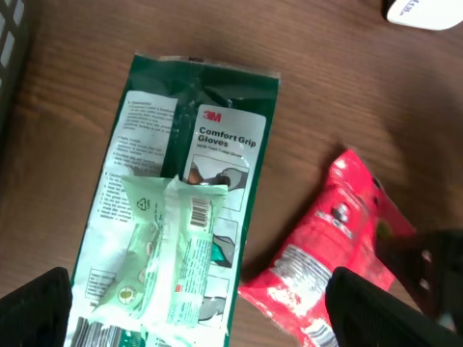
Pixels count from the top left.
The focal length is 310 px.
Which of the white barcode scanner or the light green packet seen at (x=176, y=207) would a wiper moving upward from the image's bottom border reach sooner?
The light green packet
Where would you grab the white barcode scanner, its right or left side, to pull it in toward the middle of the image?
Left
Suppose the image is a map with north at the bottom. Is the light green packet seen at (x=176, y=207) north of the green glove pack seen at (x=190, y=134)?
Yes
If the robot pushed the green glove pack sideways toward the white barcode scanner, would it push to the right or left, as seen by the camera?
Right
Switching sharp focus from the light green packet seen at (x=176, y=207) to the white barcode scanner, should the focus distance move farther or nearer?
Farther
